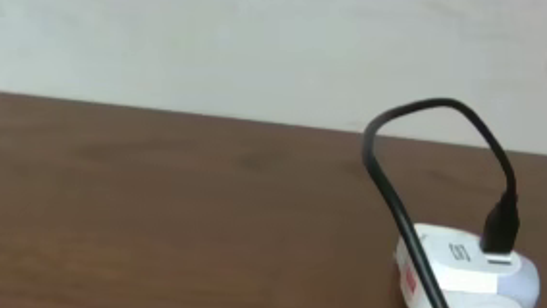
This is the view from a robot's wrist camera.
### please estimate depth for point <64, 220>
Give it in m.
0.422 m

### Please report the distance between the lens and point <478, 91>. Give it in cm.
60.9 cm

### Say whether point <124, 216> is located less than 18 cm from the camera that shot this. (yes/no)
no

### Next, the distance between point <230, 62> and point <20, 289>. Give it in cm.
31.3 cm

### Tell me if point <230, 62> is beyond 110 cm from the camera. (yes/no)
no

